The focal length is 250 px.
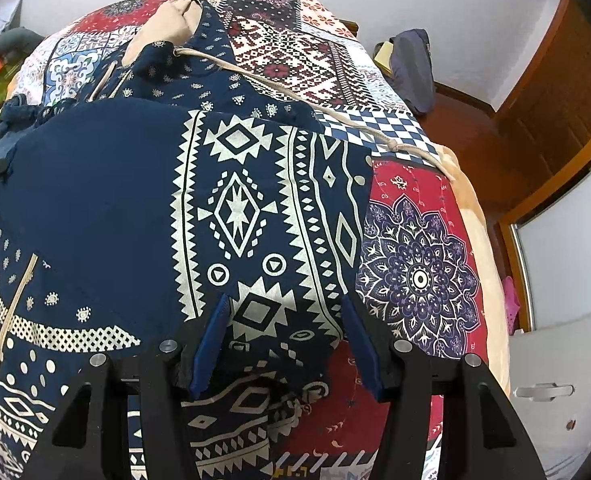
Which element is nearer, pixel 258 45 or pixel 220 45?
pixel 220 45

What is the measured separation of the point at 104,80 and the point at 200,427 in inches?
12.27

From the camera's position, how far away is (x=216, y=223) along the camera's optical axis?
5.02 inches

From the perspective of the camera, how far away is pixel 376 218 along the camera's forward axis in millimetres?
157

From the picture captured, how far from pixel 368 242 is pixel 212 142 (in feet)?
0.371

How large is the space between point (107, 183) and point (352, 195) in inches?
6.07

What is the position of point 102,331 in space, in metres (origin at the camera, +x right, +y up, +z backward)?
(-0.112, -0.054, -0.105)

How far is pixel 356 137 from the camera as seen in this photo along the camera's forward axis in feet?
0.657

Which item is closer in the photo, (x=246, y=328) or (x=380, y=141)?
(x=246, y=328)

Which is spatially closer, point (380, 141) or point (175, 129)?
point (175, 129)

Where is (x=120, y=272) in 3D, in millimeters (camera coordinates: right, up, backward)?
(-101, -19, -117)

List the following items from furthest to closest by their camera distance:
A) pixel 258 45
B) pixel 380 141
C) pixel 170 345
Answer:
pixel 258 45
pixel 380 141
pixel 170 345

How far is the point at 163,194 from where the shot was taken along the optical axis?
12.8 centimetres

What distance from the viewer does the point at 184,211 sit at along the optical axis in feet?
0.418

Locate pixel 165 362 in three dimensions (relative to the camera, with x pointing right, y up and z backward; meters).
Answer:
(-0.040, -0.039, -0.064)

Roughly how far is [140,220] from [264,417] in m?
0.124

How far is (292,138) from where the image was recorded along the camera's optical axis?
0.142m

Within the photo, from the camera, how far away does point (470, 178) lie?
94.9cm

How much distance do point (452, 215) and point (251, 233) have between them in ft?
0.521

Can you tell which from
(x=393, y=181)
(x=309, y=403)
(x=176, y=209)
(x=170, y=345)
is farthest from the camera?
(x=393, y=181)

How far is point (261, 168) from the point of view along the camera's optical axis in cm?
13.6

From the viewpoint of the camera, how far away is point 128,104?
12.8cm

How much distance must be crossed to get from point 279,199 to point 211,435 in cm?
13.0
